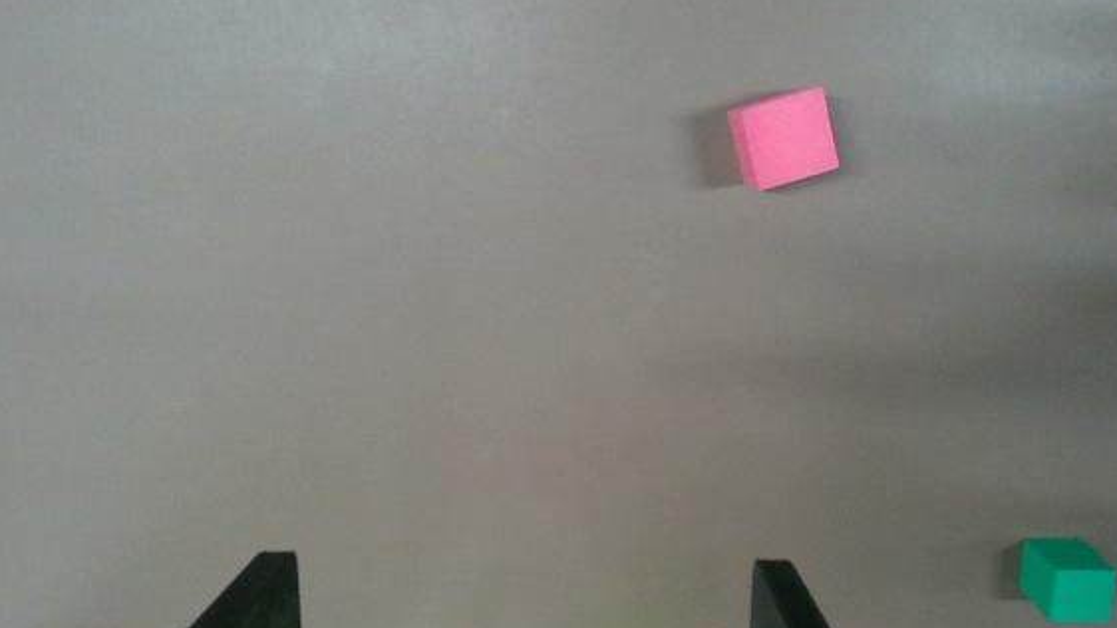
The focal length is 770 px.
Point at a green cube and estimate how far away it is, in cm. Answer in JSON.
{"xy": [1066, 579], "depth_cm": 63.1}
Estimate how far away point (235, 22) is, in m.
0.601
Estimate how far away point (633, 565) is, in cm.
70.1
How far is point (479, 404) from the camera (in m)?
0.670
